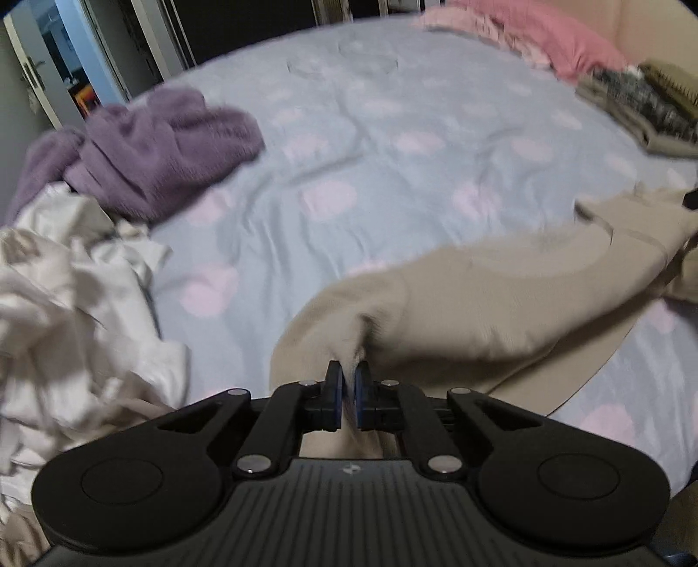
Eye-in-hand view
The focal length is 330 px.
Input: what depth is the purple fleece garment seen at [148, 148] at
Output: Depth: 37.2 cm.
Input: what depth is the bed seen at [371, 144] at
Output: Depth: 44.7 cm.
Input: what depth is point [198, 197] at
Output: Depth: 42.8 cm.
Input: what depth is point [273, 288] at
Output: Depth: 32.3 cm.
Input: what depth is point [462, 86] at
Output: Depth: 56.2 cm.
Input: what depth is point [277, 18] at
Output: Depth: 160.9 cm.
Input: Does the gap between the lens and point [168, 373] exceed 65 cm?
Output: no
